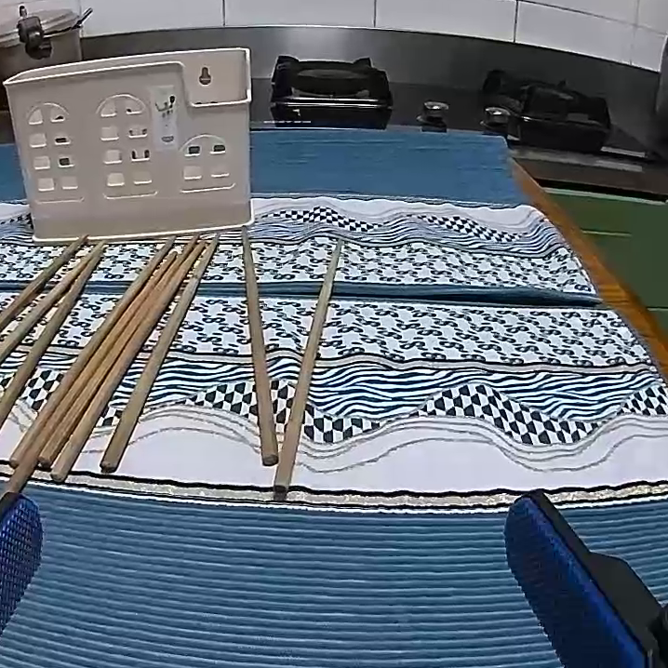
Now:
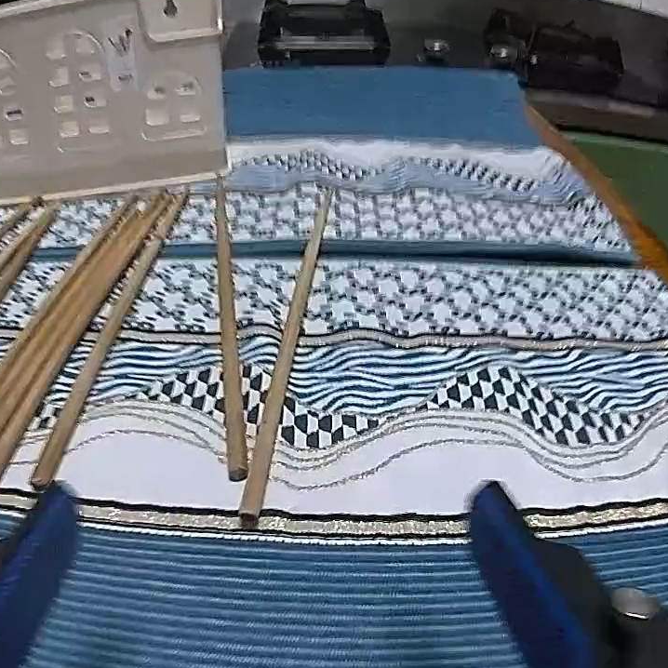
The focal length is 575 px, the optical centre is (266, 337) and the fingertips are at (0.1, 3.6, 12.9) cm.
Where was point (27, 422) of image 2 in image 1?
[94, 421]
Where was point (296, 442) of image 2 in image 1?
[315, 437]
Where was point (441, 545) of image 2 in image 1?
[429, 514]
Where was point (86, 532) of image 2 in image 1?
[146, 504]
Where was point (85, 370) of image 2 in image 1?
[140, 382]
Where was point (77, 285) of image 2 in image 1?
[129, 313]
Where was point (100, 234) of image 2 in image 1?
[144, 273]
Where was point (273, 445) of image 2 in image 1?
[297, 439]
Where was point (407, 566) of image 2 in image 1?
[402, 528]
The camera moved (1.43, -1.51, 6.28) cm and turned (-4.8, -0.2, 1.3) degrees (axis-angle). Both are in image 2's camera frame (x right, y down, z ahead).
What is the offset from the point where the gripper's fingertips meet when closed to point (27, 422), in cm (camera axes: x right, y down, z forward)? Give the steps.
In image 1: (94, 421)
Lens distortion: too large to triangulate
Depth ≈ 23.1 cm
Right of the camera ≈ -10.3 cm
Down from the camera ≈ 3.7 cm
Offset = (right, down, depth) - fingertips = (-10.3, 3.7, 23.1) - (0.1, 3.6, 12.9) = (-10.4, 0.1, 10.2) cm
If I closed now, would that point be between the fingertips? no
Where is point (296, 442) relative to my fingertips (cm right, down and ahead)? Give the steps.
In image 1: (315, 437)
Lens distortion: small
Corrected for the turn = (315, 437) rotated by (4.8, 0.2, -1.3) degrees = (318, 387)
Parallax in y = 387 - 442 = -55 px
Pixels from centre = 387 - 337 = 50 px
Depth = (focal length * move down - pixels from centre * move ahead) / parallax = (575 * (-1.51) - 50 * 6.28) / (-55) = (-868.25 - 314) / (-55) = -1182.25 / (-55) = 21.5 cm
Right of the camera = (x - centre x) * depth / focal length = (296 - 266) * 21.5 / 575 = 1.1 cm
Down from the camera = (y - centre y) * depth / focal length = (442 - 337) * 21.5 / 575 = 3.9 cm
Offset = (right, down, depth) - fingertips = (1.1, 3.9, 21.5) - (0.1, 3.6, 12.9) = (1.0, 0.3, 8.6) cm
If I closed now, would that point be between the fingertips? no
